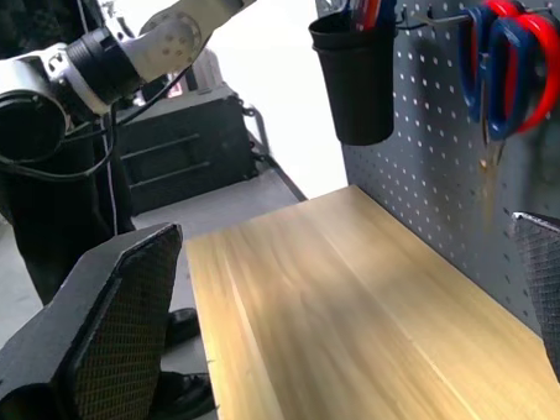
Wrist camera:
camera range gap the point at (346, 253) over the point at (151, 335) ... 526 millimetres
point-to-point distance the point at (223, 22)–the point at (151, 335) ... 351 millimetres
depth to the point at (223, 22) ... 389 millimetres
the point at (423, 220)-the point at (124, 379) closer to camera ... the point at (124, 379)
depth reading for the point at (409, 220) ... 620 millimetres
